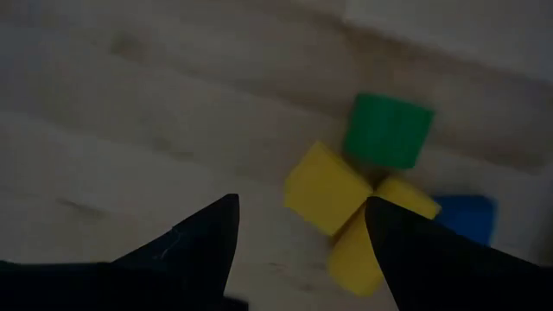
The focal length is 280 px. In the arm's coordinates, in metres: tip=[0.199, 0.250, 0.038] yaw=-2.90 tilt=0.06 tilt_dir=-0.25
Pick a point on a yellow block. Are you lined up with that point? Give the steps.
Yellow block: at (327, 190)
Going straight down, the gripper lands at: (304, 182)
Offset right in the image ≈ 0.010 m
Offset up in the image ≈ -0.004 m
Image right, in the arm's axes = (cos(yaw), sin(yaw)) = (cos(-2.90), sin(-2.90)) = (-0.971, -0.239)
Image up, in the arm's axes = (-sin(yaw), cos(yaw)) = (0.239, -0.971)
Move = offset right * image right + offset up * image up = 0.010 * (-0.971, -0.239) + (-0.004) * (0.239, -0.971) = (-0.011, 0.001) m
New position = tip + move = (0.199, 0.250) + (-0.011, 0.001) = (0.188, 0.251) m
Length of the move = sqrt((-0.011)^2 + 0.001^2) = 0.011 m
Lined up (within 0.02 m)? 0.011 < 0.02, so yes
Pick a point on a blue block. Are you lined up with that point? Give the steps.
Blue block: at (467, 215)
Going straight down, the gripper lands at: (304, 182)
Offset right in the image ≈ 0.085 m
Offset up in the image ≈ -0.023 m
Image right, in the arm's axes = (cos(yaw), sin(yaw)) = (cos(-2.90), sin(-2.90)) = (-0.971, -0.239)
Image up, in the arm's axes = (-sin(yaw), cos(yaw)) = (0.239, -0.971)
Move = offset right * image right + offset up * image up = 0.085 * (-0.971, -0.239) + (-0.023) * (0.239, -0.971) = (-0.088, 0.002) m
New position = tip + move = (0.199, 0.250) + (-0.088, 0.002) = (0.111, 0.252) m
Length of the move = sqrt((-0.088)^2 + 0.002^2) = 0.088 m
Lined up (within 0.02 m)? 0.088 >= 0.02, so no
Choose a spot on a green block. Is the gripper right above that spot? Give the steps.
Green block: at (390, 122)
Going straight down, the gripper lands at: (304, 182)
Offset right in the image ≈ 0.040 m
Offset up in the image ≈ 0.025 m
Image right, in the arm's axes = (cos(yaw), sin(yaw)) = (cos(-2.90), sin(-2.90)) = (-0.971, -0.239)
Image up, in the arm's axes = (-sin(yaw), cos(yaw)) = (0.239, -0.971)
Move = offset right * image right + offset up * image up = 0.040 * (-0.971, -0.239) + 0.025 * (0.239, -0.971) = (-0.033, -0.034) m
New position = tip + move = (0.199, 0.250) + (-0.033, -0.034) = (0.166, 0.216) m
Length of the move = sqrt((-0.033)^2 + (-0.034)^2) = 0.047 m
Lined up (within 0.02 m)? 0.047 >= 0.02, so no
